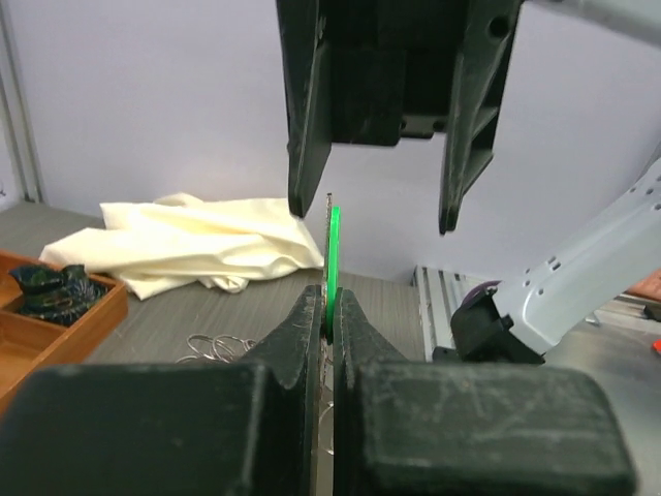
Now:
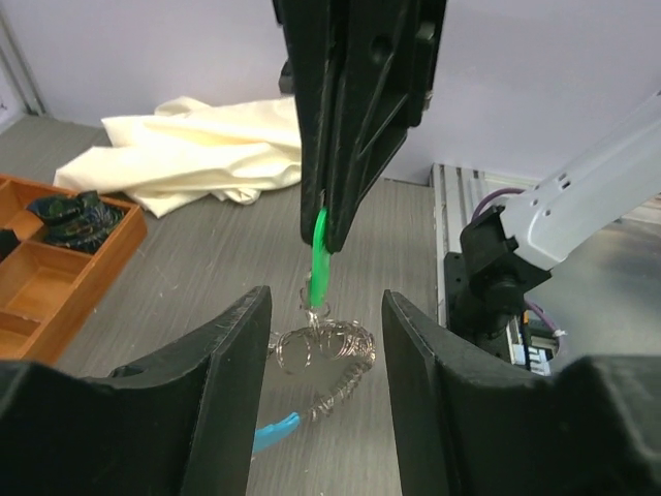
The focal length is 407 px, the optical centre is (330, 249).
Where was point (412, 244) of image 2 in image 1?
[400, 338]
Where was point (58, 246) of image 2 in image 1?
[31, 317]
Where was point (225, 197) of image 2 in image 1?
[212, 285]
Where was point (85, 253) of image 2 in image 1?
[59, 326]
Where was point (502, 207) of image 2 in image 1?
[494, 289]
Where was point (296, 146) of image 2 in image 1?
[287, 239]
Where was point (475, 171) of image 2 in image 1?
[456, 274]
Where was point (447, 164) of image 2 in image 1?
[430, 267]
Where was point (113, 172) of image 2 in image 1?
[103, 251]
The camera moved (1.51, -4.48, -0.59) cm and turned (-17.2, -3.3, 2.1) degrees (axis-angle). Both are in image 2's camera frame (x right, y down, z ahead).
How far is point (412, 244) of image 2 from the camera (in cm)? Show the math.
In image 1: (400, 338)
Lens distortion: small
With the camera's turn undone = (400, 338) rotated by (17.2, 3.3, -2.1) degrees = (424, 212)
Shift in y = 212 - 244 = -32 px
Pixels from centre = 212 - 249 = -37 px
Depth = (focal length * move down - pixels from centre * move ahead) / shift = (407 * (-4.48) - (-37) * (-0.59)) / (-32) = (-1823.36 - 21.83) / (-32) = -1845.19 / (-32) = 57.7 cm
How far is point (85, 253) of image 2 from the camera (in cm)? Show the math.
In image 1: (59, 326)
Lens distortion: small
With the camera's turn undone = (59, 326) rotated by (17.2, 3.3, -2.1) degrees = (96, 211)
Shift in y = 211 - 253 = -42 px
Pixels from centre = 211 - 249 = -38 px
Depth = (focal length * move down - pixels from centre * move ahead) / shift = (407 * (-4.48) - (-38) * (-0.59)) / (-42) = (-1823.36 - 22.42) / (-42) = -1845.78 / (-42) = 43.9 cm
